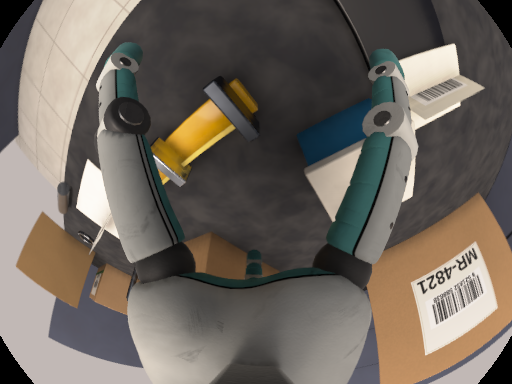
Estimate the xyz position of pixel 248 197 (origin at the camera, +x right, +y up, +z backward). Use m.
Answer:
(-0.010, -0.008, -0.243)

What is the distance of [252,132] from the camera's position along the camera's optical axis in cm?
12.9

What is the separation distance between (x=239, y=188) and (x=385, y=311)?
1.581 feet

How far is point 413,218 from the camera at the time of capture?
0.968ft

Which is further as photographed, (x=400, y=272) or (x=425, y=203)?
(x=400, y=272)

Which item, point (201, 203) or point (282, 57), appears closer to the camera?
point (282, 57)

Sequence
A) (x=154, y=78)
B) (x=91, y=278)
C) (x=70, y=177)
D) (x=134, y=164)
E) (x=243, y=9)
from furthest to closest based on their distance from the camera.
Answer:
(x=91, y=278) → (x=70, y=177) → (x=154, y=78) → (x=243, y=9) → (x=134, y=164)

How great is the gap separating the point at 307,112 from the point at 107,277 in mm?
941

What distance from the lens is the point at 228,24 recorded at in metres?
0.098

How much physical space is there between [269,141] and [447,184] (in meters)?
0.399

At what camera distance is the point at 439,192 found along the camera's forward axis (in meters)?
0.234

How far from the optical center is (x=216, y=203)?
25.2 centimetres

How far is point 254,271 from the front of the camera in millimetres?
161

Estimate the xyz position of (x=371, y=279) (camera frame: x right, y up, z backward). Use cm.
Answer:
(32.3, -24.4, -37.8)

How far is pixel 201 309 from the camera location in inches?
1.27

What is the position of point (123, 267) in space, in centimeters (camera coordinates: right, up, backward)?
(-56.7, -32.3, -55.9)

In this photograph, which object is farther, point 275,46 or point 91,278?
point 91,278

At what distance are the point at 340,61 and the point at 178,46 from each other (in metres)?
0.146

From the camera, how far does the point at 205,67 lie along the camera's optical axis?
126 millimetres

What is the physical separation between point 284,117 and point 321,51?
76 mm

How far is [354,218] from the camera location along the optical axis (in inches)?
1.64

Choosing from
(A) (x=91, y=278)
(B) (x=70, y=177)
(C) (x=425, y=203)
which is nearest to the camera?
(B) (x=70, y=177)
